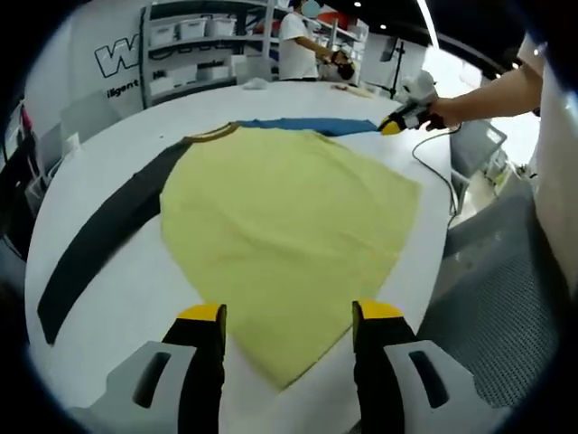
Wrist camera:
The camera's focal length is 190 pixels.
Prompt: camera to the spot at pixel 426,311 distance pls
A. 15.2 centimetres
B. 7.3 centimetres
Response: A. 15.2 centimetres

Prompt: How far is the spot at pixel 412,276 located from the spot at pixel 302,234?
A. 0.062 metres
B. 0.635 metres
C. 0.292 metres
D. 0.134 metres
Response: D. 0.134 metres

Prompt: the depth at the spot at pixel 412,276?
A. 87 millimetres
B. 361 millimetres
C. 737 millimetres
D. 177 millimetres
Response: D. 177 millimetres

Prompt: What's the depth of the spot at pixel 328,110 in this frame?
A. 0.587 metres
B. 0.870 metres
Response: A. 0.587 metres

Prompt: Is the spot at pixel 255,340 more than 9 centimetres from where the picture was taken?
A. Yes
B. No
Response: A. Yes

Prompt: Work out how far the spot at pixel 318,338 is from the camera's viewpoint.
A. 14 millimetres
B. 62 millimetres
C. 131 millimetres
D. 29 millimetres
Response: C. 131 millimetres

